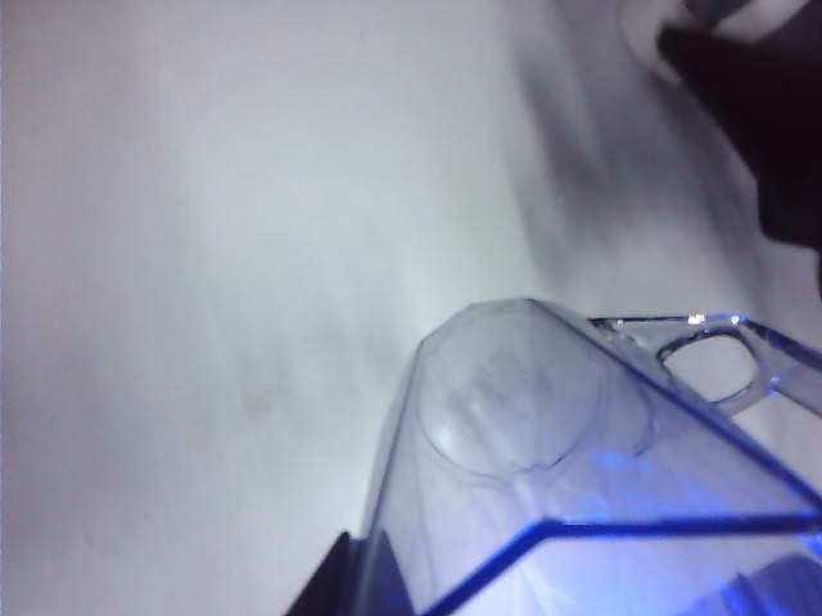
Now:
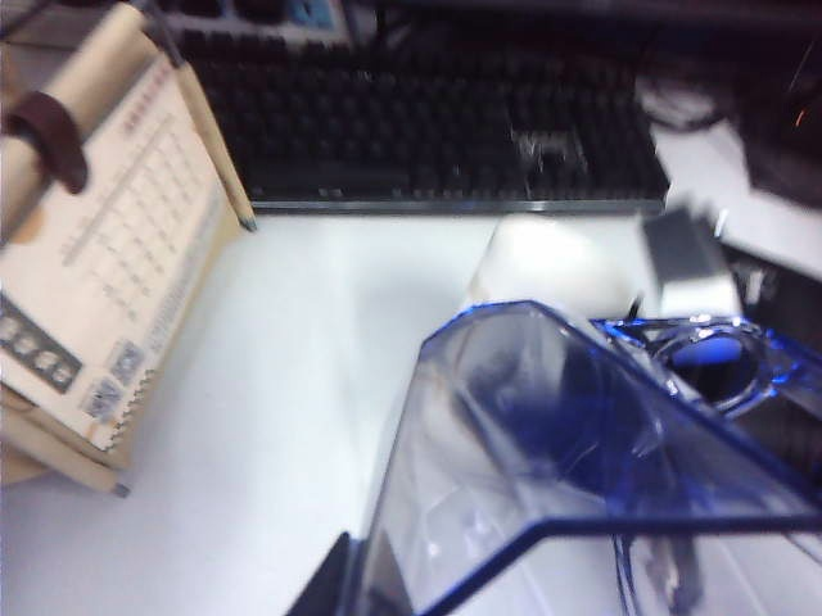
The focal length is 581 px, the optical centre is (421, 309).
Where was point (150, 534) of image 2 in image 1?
out of view
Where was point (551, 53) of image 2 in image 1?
out of view
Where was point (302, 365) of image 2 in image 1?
[115, 228]
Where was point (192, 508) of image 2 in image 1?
out of view
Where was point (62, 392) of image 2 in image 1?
out of view
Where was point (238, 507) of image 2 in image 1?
[42, 476]
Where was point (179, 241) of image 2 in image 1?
out of view
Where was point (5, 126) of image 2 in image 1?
out of view
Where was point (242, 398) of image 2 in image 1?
[15, 300]
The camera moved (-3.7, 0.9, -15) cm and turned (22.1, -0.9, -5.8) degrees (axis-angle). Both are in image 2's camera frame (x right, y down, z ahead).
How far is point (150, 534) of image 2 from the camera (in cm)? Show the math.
Match in image 1: out of view, so can't triangulate
Depth ~ 30.2 cm
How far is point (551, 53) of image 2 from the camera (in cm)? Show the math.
Match in image 1: out of view, so can't triangulate
Depth ~ 54.0 cm
